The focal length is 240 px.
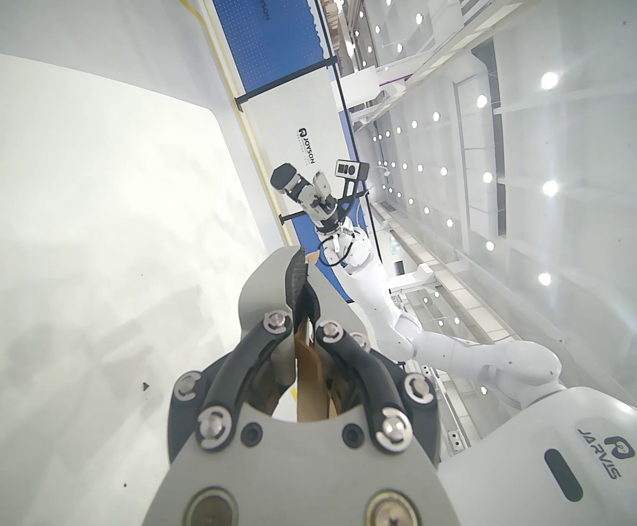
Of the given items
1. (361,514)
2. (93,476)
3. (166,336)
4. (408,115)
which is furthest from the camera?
(408,115)

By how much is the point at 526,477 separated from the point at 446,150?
6409 mm

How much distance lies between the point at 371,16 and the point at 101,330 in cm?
732.2

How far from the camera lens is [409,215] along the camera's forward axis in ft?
23.361

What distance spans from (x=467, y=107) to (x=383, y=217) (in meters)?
3.442

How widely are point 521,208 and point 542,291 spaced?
1440mm

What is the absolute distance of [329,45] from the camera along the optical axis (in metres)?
2.343

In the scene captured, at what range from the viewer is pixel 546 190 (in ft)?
11.027

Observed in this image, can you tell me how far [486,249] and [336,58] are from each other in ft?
15.180

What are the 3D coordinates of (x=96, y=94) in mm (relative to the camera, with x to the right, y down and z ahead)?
(-233, -193, 245)

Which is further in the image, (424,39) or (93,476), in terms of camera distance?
(424,39)

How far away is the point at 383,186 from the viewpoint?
7.501 meters

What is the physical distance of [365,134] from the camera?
22.665 feet

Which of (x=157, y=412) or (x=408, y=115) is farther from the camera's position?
(x=408, y=115)

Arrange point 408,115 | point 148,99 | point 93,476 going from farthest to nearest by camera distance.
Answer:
point 408,115, point 148,99, point 93,476

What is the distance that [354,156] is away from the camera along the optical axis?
2832 mm

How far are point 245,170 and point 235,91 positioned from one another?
1.019 metres

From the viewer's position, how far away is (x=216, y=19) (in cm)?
231.4

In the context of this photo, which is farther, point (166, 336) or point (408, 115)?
point (408, 115)

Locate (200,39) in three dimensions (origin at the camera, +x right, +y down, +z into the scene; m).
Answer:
(-0.968, -2.126, 2.070)

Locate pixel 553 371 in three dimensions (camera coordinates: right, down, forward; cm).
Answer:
(49.2, 20.5, 43.0)

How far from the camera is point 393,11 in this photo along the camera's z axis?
14.296ft

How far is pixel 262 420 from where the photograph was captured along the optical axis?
0.200ft
